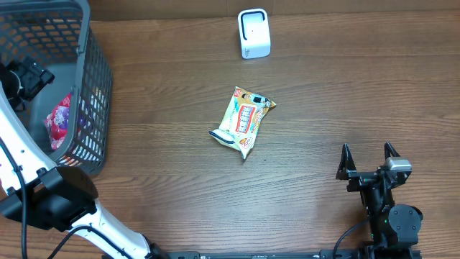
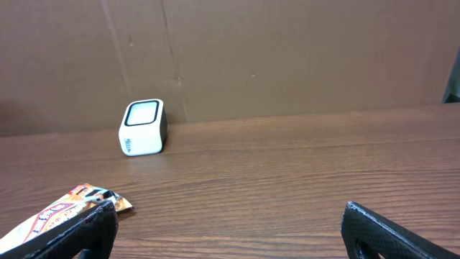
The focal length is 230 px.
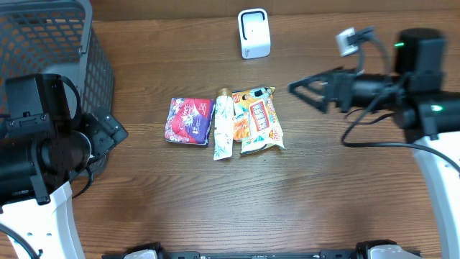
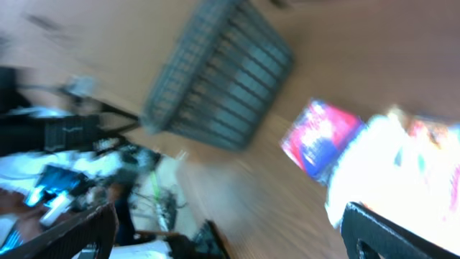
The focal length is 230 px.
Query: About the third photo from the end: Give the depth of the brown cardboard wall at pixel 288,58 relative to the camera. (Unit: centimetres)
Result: 56.4
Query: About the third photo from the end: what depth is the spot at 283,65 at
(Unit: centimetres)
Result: 57.1
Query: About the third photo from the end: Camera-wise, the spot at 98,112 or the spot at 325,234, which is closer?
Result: spot at 325,234
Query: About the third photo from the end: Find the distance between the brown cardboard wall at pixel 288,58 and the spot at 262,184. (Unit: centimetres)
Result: 32.9
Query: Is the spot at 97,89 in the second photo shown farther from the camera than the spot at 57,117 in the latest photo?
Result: Yep
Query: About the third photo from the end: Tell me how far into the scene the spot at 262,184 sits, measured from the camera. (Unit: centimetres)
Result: 38.5
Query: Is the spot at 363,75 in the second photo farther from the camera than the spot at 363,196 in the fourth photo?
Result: Yep
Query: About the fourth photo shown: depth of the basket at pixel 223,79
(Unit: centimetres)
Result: 56.8
